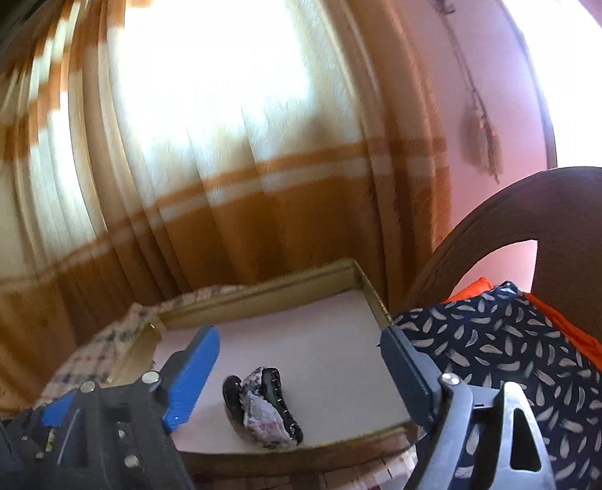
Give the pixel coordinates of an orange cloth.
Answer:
(573, 330)

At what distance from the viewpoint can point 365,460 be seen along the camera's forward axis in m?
0.109

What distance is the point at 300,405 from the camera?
0.162 metres

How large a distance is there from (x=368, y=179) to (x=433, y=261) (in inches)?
7.37

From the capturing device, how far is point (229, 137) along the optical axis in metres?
0.502

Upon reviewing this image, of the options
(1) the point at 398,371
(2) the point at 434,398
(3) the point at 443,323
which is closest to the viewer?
(2) the point at 434,398

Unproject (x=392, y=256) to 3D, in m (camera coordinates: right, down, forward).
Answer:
(0.176, 0.020, 0.447)

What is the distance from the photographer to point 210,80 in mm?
429

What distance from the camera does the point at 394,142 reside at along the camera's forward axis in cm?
37.3

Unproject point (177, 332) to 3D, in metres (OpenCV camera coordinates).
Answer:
(-0.172, 0.119, 0.291)

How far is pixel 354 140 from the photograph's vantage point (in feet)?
1.348

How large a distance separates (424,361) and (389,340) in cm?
2.3

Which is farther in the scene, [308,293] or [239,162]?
[239,162]

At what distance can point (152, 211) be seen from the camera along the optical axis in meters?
0.567

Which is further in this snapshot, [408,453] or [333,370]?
[333,370]

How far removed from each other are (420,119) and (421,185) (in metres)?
0.113

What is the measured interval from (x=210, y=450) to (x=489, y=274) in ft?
2.013

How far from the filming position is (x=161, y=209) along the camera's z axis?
538 millimetres
